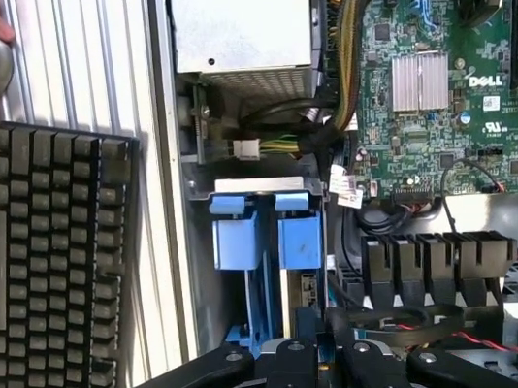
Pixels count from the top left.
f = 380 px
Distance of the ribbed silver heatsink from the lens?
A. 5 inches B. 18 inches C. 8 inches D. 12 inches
D.
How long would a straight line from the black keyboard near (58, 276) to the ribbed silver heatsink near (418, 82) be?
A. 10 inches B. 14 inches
B.
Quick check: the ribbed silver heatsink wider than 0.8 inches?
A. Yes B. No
A.
